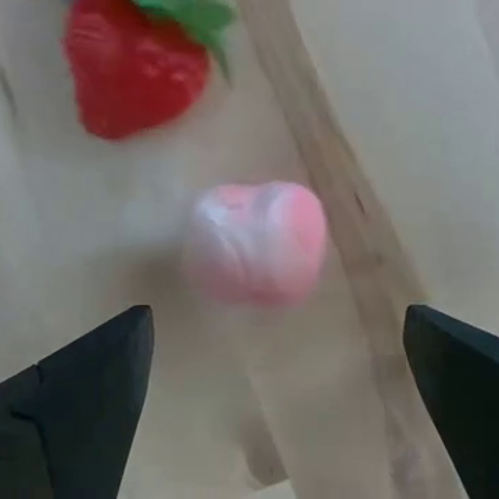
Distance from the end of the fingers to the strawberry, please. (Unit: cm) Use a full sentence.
Measured at the fingertips, my distance to the strawberry is 7.1 cm.
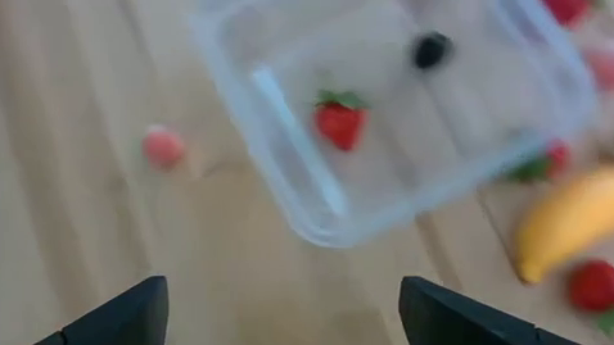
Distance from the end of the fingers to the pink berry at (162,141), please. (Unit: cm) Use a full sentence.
Measured at the fingertips, my distance to the pink berry at (162,141) is 20.1 cm.
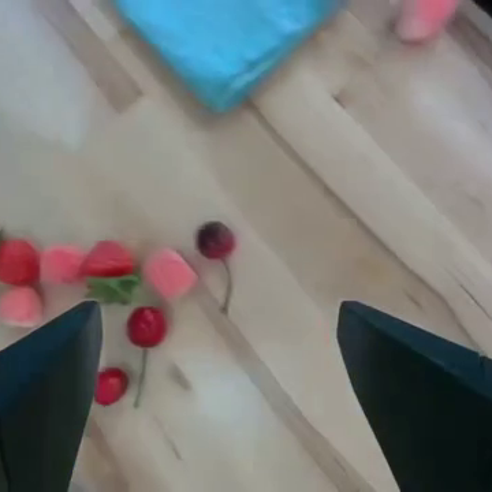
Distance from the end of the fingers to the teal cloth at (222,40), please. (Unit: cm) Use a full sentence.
Measured at the fingertips, my distance to the teal cloth is 23.2 cm.
